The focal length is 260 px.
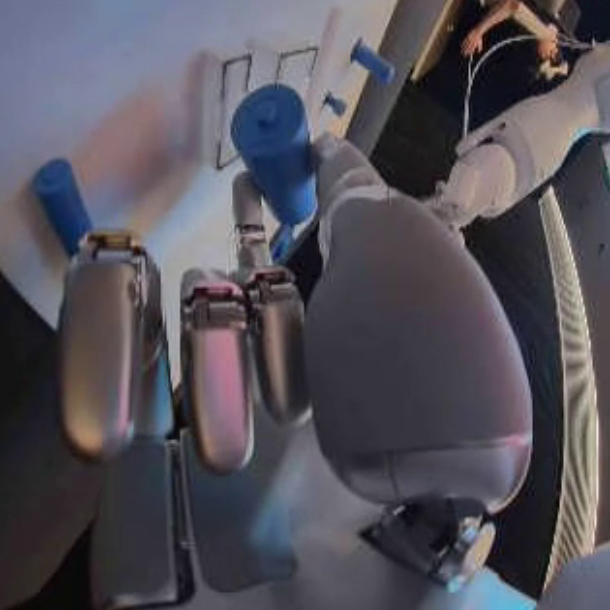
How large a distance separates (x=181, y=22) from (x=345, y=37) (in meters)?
0.169

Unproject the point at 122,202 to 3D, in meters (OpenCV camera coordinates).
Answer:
(-0.088, -0.035, 0.104)

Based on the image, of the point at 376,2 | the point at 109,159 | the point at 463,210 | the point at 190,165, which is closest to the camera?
the point at 109,159

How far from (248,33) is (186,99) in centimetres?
4.4

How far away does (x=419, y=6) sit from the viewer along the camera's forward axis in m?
0.278

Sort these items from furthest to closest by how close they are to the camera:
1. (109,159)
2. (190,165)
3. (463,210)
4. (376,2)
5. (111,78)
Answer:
1. (463,210)
2. (376,2)
3. (190,165)
4. (109,159)
5. (111,78)

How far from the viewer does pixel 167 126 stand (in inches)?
3.97

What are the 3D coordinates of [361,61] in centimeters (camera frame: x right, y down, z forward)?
(5.2, -17.8, 19.2)

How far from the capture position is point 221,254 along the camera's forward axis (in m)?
0.233

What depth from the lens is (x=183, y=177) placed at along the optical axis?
13.2 centimetres

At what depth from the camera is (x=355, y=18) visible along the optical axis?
0.551 ft

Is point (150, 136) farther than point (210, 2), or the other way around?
point (150, 136)

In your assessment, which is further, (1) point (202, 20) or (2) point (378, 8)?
(2) point (378, 8)

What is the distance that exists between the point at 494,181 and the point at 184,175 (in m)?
0.362

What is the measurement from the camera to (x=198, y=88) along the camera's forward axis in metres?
0.101

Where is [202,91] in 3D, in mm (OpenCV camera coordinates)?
(-52, -82, 105)

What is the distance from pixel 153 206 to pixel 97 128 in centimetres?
5.4

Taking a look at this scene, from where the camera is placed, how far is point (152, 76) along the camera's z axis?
0.253 feet

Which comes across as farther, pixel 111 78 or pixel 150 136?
pixel 150 136

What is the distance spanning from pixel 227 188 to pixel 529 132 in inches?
16.18

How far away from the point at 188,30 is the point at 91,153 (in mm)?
57

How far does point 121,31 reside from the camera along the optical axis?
2.17 inches

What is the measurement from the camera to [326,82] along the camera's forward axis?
0.198 metres
